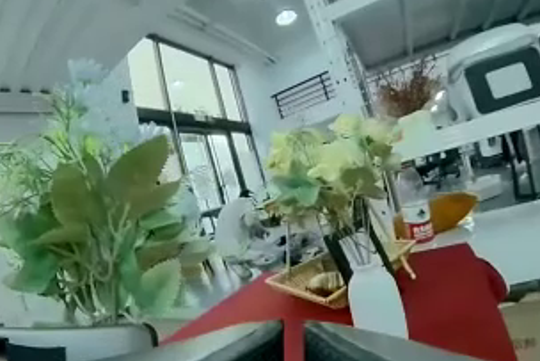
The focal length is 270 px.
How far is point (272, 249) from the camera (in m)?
2.719
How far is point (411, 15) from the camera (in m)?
0.729
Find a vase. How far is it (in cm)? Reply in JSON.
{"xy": [379, 297], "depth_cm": 28.3}
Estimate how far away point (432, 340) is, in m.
0.295
